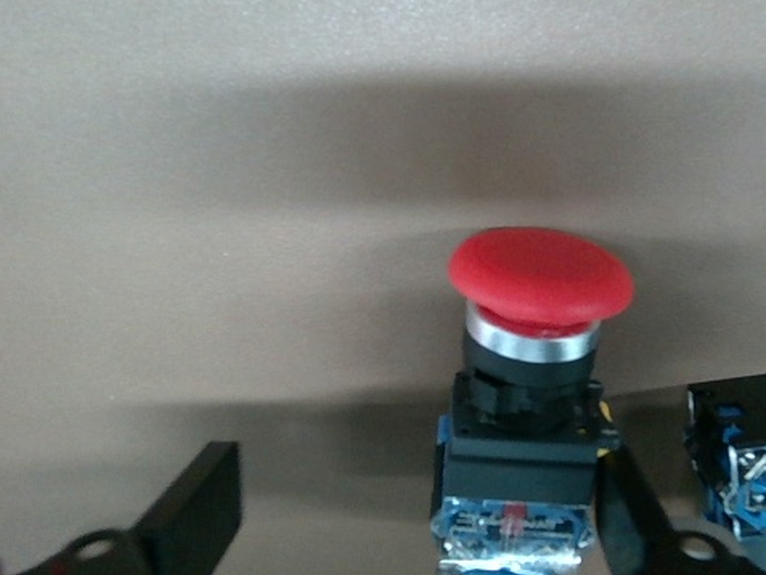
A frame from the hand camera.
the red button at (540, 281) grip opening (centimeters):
4
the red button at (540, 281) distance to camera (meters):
0.12
